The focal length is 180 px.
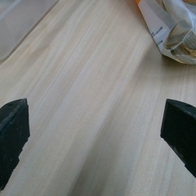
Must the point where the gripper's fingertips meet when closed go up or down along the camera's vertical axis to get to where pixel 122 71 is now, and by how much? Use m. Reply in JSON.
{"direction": "up", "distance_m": 0.036}

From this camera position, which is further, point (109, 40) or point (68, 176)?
point (109, 40)

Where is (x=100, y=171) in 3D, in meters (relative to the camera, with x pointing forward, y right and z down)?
(0.142, 0.002, 0.058)

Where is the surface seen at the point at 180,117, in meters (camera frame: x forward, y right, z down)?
(0.076, 0.033, 0.008)

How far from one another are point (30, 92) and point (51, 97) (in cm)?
2.1

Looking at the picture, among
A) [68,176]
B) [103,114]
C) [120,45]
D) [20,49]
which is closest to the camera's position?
[68,176]

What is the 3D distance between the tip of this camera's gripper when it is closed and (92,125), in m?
0.05

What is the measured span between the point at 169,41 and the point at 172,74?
0.04m

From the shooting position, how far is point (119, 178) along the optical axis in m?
0.14

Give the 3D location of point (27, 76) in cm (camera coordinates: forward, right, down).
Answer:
(17.6, -7.3, -2.2)

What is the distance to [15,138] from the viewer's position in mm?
74

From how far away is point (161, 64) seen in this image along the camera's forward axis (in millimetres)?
204

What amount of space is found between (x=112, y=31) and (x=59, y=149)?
0.15m

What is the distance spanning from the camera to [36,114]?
0.16 meters

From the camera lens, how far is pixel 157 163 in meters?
0.15

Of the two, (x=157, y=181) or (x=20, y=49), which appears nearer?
(x=157, y=181)

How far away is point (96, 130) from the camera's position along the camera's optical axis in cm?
15.8

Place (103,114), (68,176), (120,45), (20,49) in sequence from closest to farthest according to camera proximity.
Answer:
(68,176) → (103,114) → (20,49) → (120,45)

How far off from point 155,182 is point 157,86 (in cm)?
9.3

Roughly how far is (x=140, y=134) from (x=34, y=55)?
5.39 inches

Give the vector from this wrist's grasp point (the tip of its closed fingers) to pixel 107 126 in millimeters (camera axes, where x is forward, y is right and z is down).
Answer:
(48, 10, 18)

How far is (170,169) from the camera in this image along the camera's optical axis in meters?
0.15

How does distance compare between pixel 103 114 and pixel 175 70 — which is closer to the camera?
pixel 103 114

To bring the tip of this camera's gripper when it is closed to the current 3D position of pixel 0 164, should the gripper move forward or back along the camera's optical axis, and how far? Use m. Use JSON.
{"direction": "back", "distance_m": 0.052}

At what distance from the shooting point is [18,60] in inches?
7.23

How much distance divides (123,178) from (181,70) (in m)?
0.13

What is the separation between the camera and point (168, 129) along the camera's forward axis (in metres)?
0.08
